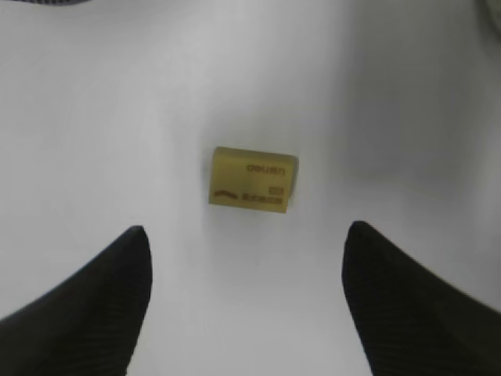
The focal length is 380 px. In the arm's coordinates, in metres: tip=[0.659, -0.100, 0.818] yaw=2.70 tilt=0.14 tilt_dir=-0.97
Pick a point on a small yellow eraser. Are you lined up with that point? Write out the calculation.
Small yellow eraser: at (249, 179)
Where the gripper would land: (257, 208)
Offset right in the picture ≈ -0.004 m
Offset up in the picture ≈ 0.013 m
Picture right, in the arm's axes = (cos(yaw), sin(yaw)) = (cos(2.70), sin(2.70)) = (-0.904, 0.427)
Picture up, in the arm's axes = (-sin(yaw), cos(yaw)) = (-0.427, -0.904)
Move = offset right × picture right + offset up × picture up = -0.004 × (-0.904, 0.427) + 0.013 × (-0.427, -0.904) = (-0.002, -0.013) m
Target = tip + move = (0.659, -0.100) + (-0.002, -0.013) = (0.657, -0.113) m
Distance to move = √((-0.002)² + (-0.013)²) = 0.013 m
Lined up (within 0.02 m)? 0.013 < 0.02, so yes
